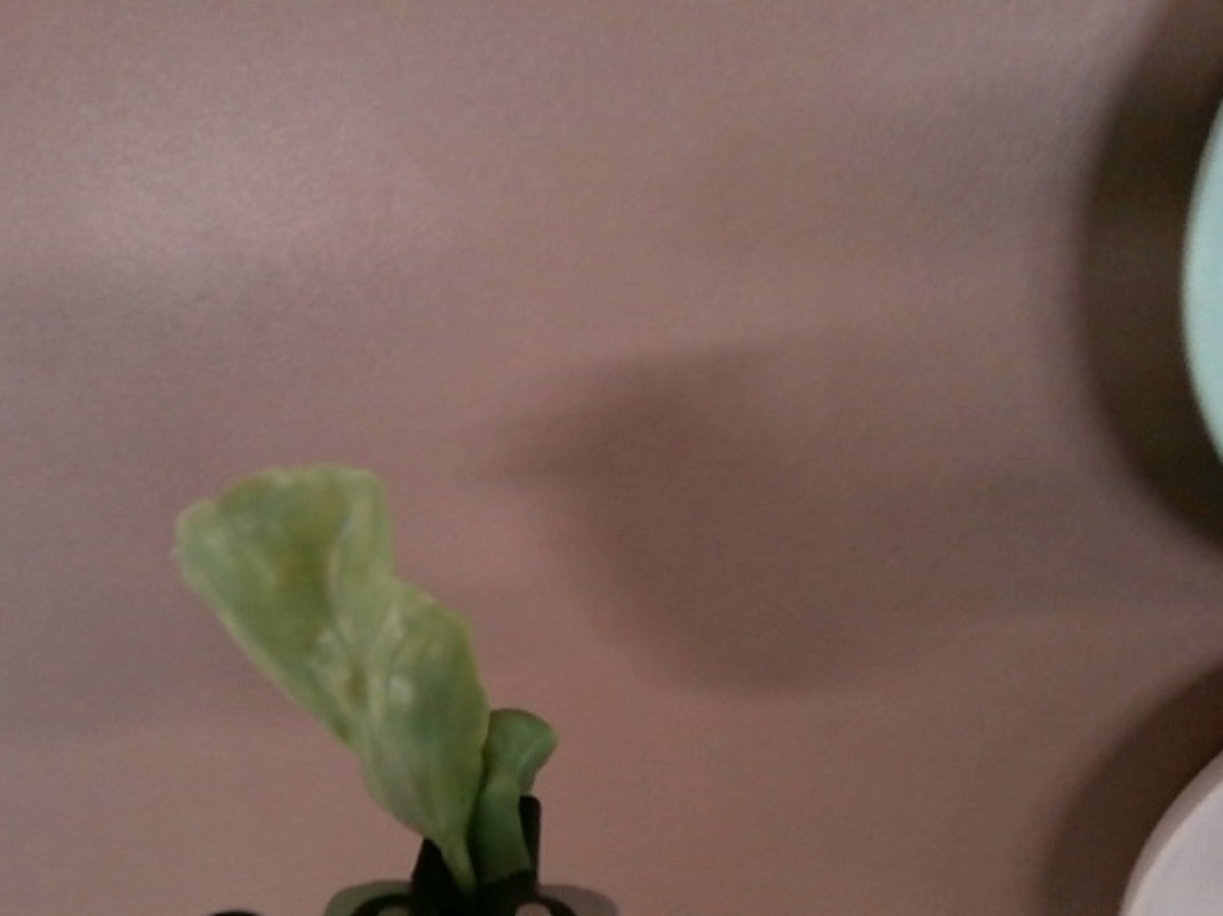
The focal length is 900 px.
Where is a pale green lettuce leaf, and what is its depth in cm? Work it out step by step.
Position in the image: (350, 641)
Edge pixels: (242, 482), (483, 776)
Size in the image = sqrt((483 - 242)^2 + (776 - 482)^2) = 380 px
True size: about 6.4 cm
Distance from the camera = focal length * true size / size in the image = 900 * 6.4 / 380 = 15.2 cm
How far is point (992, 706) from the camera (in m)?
0.26
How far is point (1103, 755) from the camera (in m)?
0.27
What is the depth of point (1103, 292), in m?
0.22
